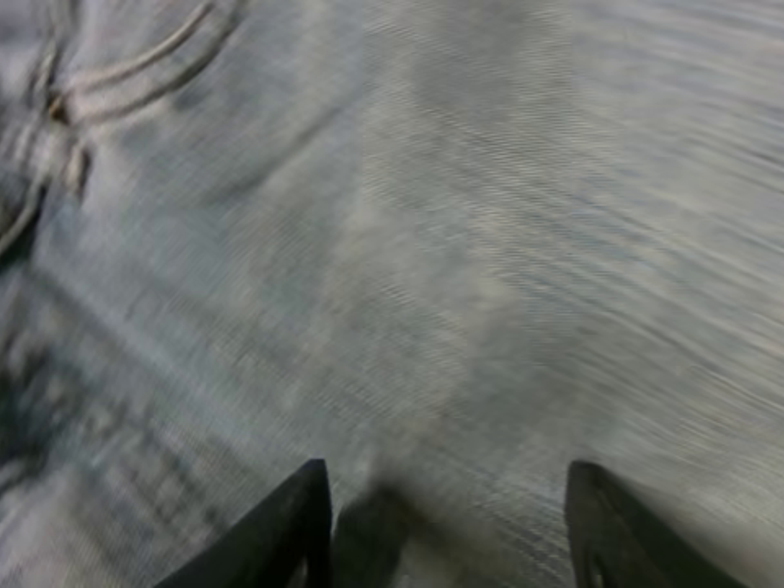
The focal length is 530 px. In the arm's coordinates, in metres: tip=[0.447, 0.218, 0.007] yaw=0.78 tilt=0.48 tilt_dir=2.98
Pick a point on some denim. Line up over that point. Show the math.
Denim: pixel (270, 245)
Where the gripper would land: (488, 451)
Gap right in the image ≈ -0.056 m
Gap up in the image ≈ 0.044 m
Image right, in the arm's axes = (cos(yaw), sin(yaw)) = (cos(0.78), sin(0.78)) = (0.711, 0.703)
Image up, in the arm's axes = (-sin(yaw), cos(yaw)) = (-0.703, 0.711)
Move = gap right · image right + gap up · image up = -0.056 · (0.711, 0.703) + 0.044 · (-0.703, 0.711) = (-0.071, -0.008) m
Goal = tip + move = (0.447, 0.218) + (-0.071, -0.008) = (0.376, 0.210) m
Distance to move = √((-0.071)² + (-0.008)²) = 0.071 m
Lined up already (within 0.02 m)? 0.071 ≥ 0.02, so no
